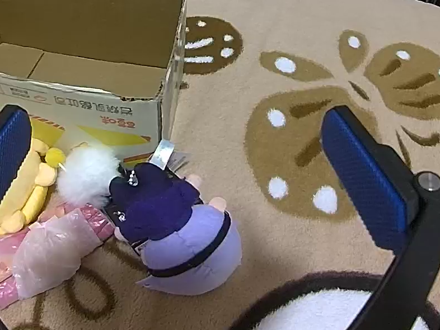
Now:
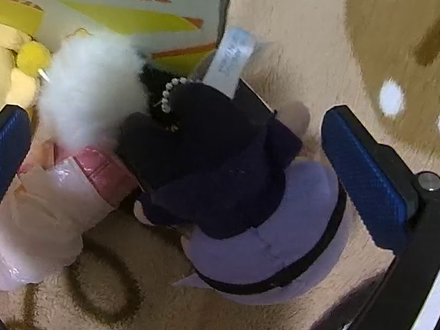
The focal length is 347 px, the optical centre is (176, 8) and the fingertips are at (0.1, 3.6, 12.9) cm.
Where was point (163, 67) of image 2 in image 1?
[129, 168]
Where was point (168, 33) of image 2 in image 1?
[132, 146]
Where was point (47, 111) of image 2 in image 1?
[62, 185]
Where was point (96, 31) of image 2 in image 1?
[93, 144]
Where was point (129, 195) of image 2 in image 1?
[110, 235]
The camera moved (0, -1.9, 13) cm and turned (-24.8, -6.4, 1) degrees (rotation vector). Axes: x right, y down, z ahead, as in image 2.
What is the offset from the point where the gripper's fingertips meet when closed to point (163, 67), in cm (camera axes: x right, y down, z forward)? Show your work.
Match in image 1: (129, 168)
Lens distortion: too large to triangulate
Depth: about 16.5 cm
Right of the camera = (x - centre x) * depth / focal length = (163 - 176) * 16.5 / 347 = -0.6 cm
Down from the camera = (y - centre y) * depth / focal length = (67 - 8) * 16.5 / 347 = 2.8 cm
Offset = (right, down, depth) - fingertips = (-0.6, 2.8, 16.5) - (0.1, 3.6, 12.9) = (-0.7, -0.8, 3.6) cm
Is that point where the fingertips would close? no
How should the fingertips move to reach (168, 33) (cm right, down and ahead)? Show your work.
Match in image 1: (132, 146)
Lens distortion: too large to triangulate
Depth: about 13.5 cm
Right of the camera = (x - centre x) * depth / focal length = (168 - 176) * 13.5 / 347 = -0.3 cm
Down from the camera = (y - centre y) * depth / focal length = (33 - 8) * 13.5 / 347 = 1.0 cm
Offset = (right, down, depth) - fingertips = (-0.3, 1.0, 13.5) - (0.1, 3.6, 12.9) = (-0.4, -2.6, 0.6) cm
Is that point where the fingertips would close? no
